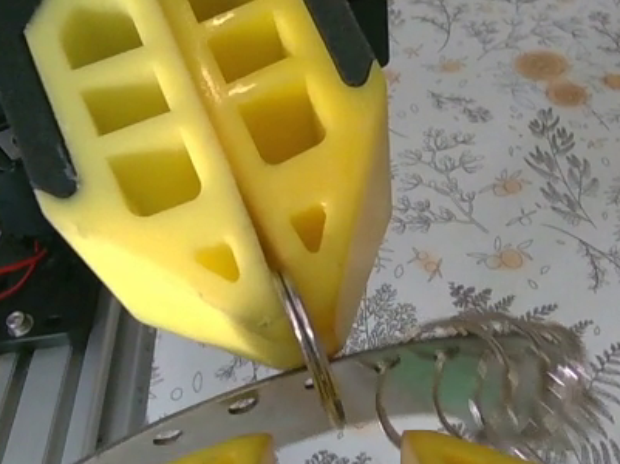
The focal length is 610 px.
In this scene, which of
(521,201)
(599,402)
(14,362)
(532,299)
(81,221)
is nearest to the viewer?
(81,221)

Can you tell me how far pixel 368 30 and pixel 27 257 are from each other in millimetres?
287

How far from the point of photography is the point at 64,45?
3.45 inches

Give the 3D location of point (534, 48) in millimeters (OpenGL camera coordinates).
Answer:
(174, 142, -461)

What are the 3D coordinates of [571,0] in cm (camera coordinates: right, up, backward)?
(22.3, 19.7, -50.3)

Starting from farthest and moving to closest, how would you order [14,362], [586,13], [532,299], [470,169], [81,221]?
[586,13] → [470,169] → [14,362] → [532,299] → [81,221]

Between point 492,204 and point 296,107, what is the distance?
28.8cm

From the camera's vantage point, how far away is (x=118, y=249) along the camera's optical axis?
0.080 m

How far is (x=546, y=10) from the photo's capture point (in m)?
0.499

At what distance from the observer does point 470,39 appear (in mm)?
483

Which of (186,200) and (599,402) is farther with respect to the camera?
(599,402)

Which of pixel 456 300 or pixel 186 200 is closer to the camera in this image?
pixel 186 200

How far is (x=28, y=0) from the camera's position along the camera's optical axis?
0.090 meters

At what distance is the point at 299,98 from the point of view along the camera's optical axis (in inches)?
3.43

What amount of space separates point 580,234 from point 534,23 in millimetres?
235

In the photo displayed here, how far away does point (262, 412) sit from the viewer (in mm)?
90

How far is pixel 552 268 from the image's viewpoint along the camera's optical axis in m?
0.315

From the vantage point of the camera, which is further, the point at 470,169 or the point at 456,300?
the point at 470,169

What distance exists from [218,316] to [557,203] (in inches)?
12.25

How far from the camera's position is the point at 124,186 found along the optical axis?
0.084 m

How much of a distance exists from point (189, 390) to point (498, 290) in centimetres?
16.5

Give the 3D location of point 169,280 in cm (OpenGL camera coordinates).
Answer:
(-1.8, -0.6, -7.9)

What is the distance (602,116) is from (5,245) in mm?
389
